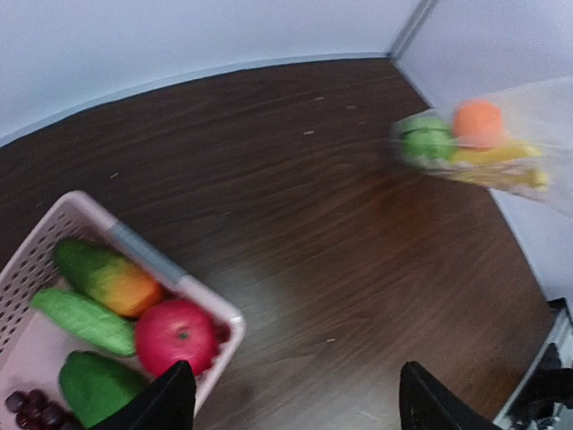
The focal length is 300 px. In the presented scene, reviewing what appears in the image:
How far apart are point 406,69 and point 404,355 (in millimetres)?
598

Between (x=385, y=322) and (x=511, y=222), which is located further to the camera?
(x=511, y=222)

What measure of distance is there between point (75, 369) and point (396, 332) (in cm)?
35.4

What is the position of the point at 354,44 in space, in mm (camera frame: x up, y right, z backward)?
(386, 129, -560)

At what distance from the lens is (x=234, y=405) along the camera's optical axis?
0.271m

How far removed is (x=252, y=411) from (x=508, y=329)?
42.4cm

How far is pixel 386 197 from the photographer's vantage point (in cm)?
42.4

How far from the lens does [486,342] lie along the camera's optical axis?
0.375 metres

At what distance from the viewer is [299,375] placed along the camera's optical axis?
0.300 meters

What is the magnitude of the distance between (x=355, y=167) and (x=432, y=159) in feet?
0.377

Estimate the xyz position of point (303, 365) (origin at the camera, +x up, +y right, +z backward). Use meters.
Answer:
(-0.154, 0.011, -0.306)

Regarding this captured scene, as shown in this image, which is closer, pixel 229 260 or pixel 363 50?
pixel 229 260

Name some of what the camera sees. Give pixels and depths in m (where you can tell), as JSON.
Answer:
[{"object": "table", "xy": [296, 224], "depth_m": 0.369}, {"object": "zip-top bag", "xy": [479, 149]}]

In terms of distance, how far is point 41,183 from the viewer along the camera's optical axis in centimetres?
29.6

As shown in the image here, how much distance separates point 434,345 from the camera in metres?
0.353

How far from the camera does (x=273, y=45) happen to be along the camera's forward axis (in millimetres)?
469

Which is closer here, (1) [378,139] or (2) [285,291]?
(2) [285,291]

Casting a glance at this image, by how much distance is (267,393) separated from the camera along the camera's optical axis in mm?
284
